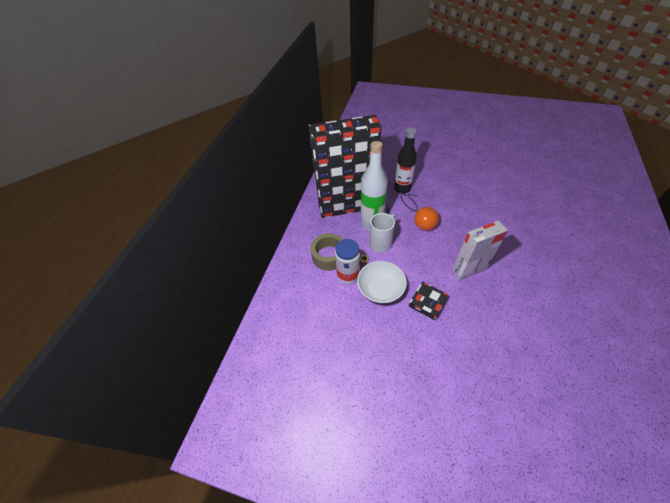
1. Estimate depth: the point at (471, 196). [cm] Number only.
114.5
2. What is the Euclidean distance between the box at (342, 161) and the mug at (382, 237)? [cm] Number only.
24.7
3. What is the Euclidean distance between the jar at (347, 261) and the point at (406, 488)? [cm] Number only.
50.6
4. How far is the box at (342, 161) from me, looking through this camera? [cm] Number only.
94.8
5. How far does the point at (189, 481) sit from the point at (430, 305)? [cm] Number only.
121.5
